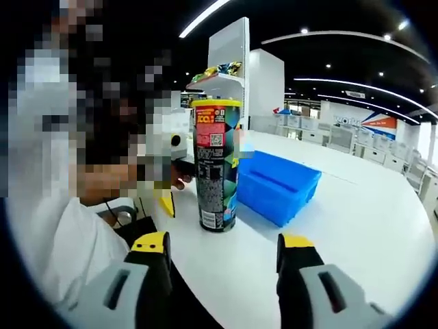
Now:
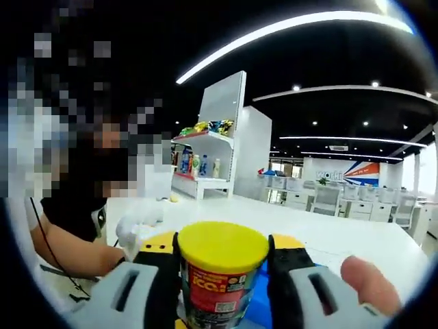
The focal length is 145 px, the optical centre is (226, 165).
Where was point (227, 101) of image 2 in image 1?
[233, 45]
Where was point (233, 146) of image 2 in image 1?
[244, 85]
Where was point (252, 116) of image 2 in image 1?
[262, 59]
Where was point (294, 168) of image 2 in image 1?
[312, 111]
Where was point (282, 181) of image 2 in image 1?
[298, 120]
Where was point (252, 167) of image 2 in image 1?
[267, 107]
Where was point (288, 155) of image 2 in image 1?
[305, 98]
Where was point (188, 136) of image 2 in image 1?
[199, 81]
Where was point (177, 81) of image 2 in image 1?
[180, 35]
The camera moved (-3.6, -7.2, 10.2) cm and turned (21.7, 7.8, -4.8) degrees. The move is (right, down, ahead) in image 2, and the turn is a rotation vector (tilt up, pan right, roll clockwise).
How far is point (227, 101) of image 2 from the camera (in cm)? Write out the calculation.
Same point in image 1: (233, 45)
Lens distortion: too large to triangulate
Estimated depth: about 145.6 cm
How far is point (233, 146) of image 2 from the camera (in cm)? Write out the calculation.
Same point in image 1: (244, 85)
Lens distortion: too large to triangulate
Estimated depth: about 130.9 cm
